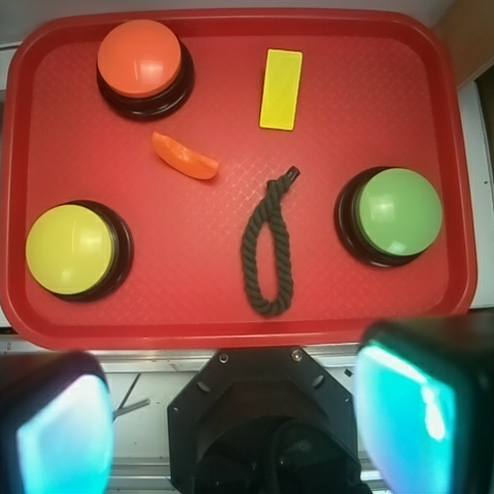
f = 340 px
In image pixels, stepping by dx = x of the orange-topped button at pixel <139, 59> minus x of the pale green-topped button at pixel <399, 206> moves you which way, right or left?
A) right
B) left
B

Laying a cloth over one half of the frame, left or right, which half leaves the yellow button at pixel <70, 246> covered?
A) left
B) right
A

If the image is rotated 180 degrees, which side of the pale green-topped button at pixel <399, 206> does the orange-topped button at pixel <139, 59> end up on: left or right?
A) right
B) left
A

